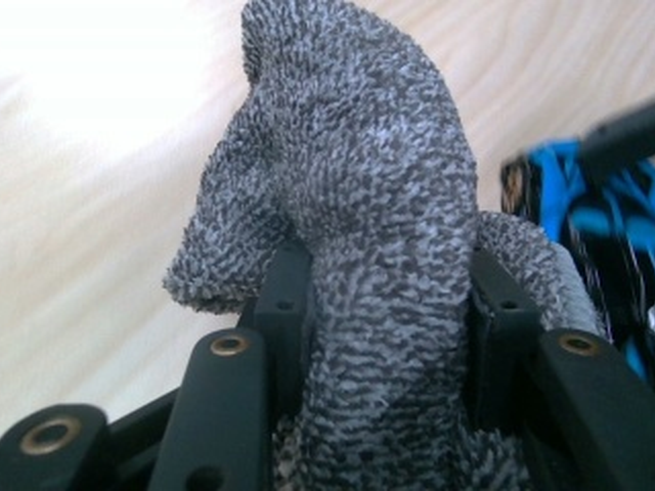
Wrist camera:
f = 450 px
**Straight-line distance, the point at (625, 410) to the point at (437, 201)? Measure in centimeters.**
Going straight from the point at (625, 410) to the point at (437, 201) covers 3.6 centimeters.

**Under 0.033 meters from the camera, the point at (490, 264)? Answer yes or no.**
no

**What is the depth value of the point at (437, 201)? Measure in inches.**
The depth of the point at (437, 201) is 2.6 inches.

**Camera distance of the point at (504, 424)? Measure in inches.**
The camera is separated from the point at (504, 424) by 2.6 inches.

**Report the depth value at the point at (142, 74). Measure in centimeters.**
The distance between the lens and the point at (142, 74) is 21.0 centimeters.

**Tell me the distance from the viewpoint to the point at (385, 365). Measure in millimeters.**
The distance between the lens and the point at (385, 365) is 62 millimeters.

